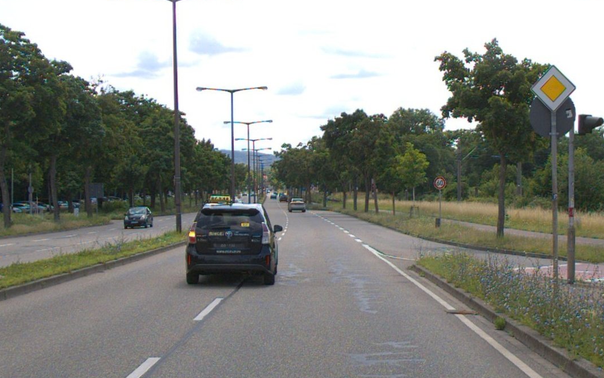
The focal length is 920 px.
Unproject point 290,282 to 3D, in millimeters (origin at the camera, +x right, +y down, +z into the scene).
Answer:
(-226, 1870, 19407)

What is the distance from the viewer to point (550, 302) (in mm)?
10295

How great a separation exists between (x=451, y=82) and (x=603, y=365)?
30809 millimetres

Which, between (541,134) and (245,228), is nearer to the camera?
(245,228)

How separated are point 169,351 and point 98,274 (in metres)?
11.7

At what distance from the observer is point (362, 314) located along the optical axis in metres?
13.6

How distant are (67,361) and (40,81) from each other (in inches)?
2060

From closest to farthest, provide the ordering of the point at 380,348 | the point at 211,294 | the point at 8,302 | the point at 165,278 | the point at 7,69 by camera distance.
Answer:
1. the point at 380,348
2. the point at 8,302
3. the point at 211,294
4. the point at 165,278
5. the point at 7,69

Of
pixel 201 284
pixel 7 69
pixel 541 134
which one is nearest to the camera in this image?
pixel 201 284

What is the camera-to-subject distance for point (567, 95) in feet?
37.9

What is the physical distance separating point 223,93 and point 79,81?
36.2 ft

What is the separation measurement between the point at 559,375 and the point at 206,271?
9.23 metres

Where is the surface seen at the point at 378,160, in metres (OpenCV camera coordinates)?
(6.22, -2.24, 74.62)

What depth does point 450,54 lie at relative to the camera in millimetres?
39746

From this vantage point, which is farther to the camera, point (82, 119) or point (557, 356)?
point (82, 119)

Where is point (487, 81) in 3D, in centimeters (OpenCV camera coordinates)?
(786, -433, 3874)

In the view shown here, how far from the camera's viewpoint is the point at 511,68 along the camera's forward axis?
38.6m

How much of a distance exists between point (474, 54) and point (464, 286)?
83.9 ft

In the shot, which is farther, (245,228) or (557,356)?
(245,228)

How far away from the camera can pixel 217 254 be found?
16.9 metres

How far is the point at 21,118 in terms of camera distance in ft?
195

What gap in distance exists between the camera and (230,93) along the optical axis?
241ft

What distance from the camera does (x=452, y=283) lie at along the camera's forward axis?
57.8ft
